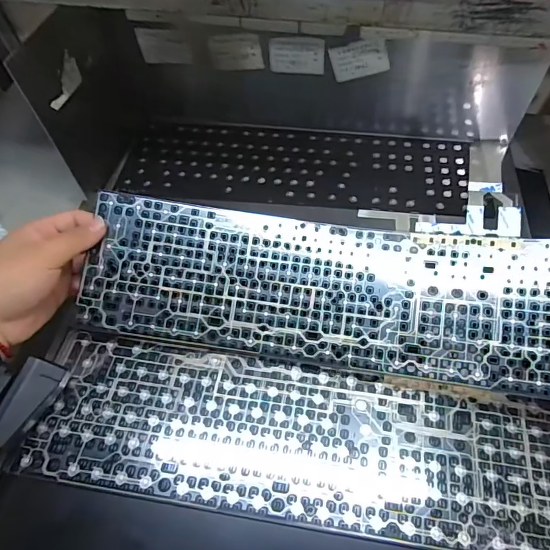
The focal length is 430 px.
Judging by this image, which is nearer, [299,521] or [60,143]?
[299,521]

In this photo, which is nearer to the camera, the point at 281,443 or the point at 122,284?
the point at 281,443

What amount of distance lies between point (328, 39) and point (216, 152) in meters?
0.183

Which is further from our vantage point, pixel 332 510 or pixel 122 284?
pixel 122 284

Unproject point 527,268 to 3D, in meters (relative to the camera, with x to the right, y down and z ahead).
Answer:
(0.199, -0.005, 0.325)

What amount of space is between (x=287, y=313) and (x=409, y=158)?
0.896ft

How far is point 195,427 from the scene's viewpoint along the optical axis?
344 millimetres

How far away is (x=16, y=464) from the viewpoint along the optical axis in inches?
13.35

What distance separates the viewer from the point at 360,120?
55.6 cm

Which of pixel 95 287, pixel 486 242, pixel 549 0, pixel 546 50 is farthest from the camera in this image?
pixel 546 50

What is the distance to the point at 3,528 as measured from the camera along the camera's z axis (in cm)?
34.3

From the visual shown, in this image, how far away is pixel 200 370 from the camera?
0.370m

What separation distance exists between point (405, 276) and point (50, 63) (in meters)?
0.371

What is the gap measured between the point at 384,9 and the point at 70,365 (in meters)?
0.364

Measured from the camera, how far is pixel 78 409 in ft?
1.175

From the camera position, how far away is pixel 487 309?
0.328 meters

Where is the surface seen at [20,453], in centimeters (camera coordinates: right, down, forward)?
(-19.6, 13.8, 34.0)

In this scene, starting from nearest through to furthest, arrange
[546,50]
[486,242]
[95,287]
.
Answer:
[486,242] < [95,287] < [546,50]

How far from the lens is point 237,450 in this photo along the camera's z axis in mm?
332

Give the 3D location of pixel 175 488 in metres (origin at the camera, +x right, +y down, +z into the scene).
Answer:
(-0.074, 0.158, 0.320)

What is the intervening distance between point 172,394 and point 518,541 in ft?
0.911

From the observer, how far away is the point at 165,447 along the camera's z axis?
0.336m

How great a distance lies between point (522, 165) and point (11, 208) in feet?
1.976
